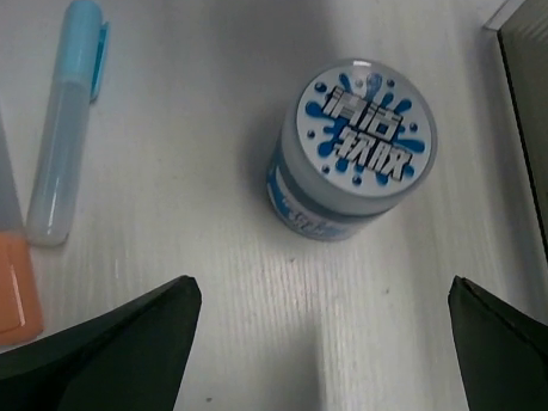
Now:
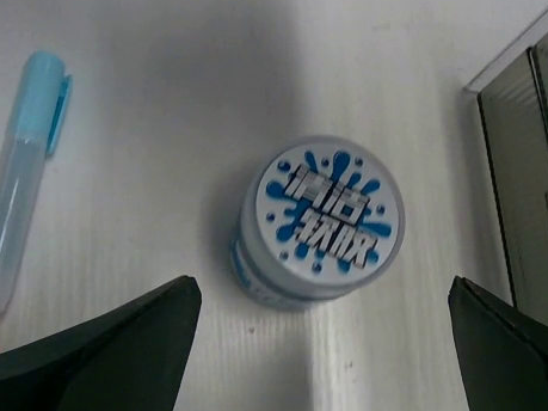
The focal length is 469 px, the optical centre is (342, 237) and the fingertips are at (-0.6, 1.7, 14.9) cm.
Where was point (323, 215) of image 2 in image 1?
[360, 132]
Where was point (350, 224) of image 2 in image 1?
[385, 140]
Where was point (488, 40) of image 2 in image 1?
out of view
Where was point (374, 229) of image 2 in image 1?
[408, 146]
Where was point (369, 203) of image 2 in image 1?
[402, 121]
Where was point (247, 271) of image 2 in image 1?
[288, 197]
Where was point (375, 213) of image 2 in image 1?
[408, 130]
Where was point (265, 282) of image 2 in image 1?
[306, 204]
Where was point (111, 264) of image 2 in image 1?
[157, 201]
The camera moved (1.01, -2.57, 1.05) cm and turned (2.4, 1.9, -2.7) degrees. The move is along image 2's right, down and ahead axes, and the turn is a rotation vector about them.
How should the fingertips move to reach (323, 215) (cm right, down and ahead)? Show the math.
In image 1: (360, 132)
Lens distortion: small
Corrected for the turn = (360, 132) rotated by (-2.4, -1.9, 2.7) degrees = (349, 153)
Parallax in y = 153 − 215 = -62 px
Pixels from centre = 153 − 237 = -84 px
Depth = (focal length × move down − pixels from centre × move ahead) ÷ parallax = (469 × (-2.57) − (-84) × 1.05) ÷ (-62) = (-1205.33 − (-88.2)) ÷ (-62) = -1117.13 ÷ (-62) = 18.0 cm
Right of the camera = (x − centre x) × depth ÷ focal length = (323 − 342) × 18.0 ÷ 469 = -0.7 cm
Down from the camera = (y − centre y) × depth ÷ focal length = (215 − 237) × 18.0 ÷ 469 = -0.8 cm
Offset = (right, down, depth) − fingertips = (-0.7, -0.8, 18.0) − (-0.6, 1.7, 14.9) = (-0.1, -2.5, 3.1) cm
Between the fingers? no
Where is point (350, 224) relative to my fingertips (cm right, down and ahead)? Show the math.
In image 1: (385, 140)
Lens distortion: small
Corrected for the turn = (385, 140) rotated by (-2.4, -1.9, 2.7) degrees = (373, 162)
Parallax in y = 162 − 224 = -62 px
Pixels from centre = 162 − 237 = -75 px
Depth = (focal length × move down − pixels from centre × move ahead) ÷ parallax = (469 × (-2.57) − (-75) × 1.05) ÷ (-62) = (-1205.33 − (-78.75)) ÷ (-62) = -1126.58 ÷ (-62) = 18.2 cm
Right of the camera = (x − centre x) × depth ÷ focal length = (350 − 342) × 18.2 ÷ 469 = 0.3 cm
Down from the camera = (y − centre y) × depth ÷ focal length = (224 − 237) × 18.2 ÷ 469 = -0.5 cm
Offset = (right, down, depth) − fingertips = (0.3, -0.5, 18.2) − (-0.6, 1.7, 14.9) = (0.9, -2.2, 3.3) cm
Between the fingers? no
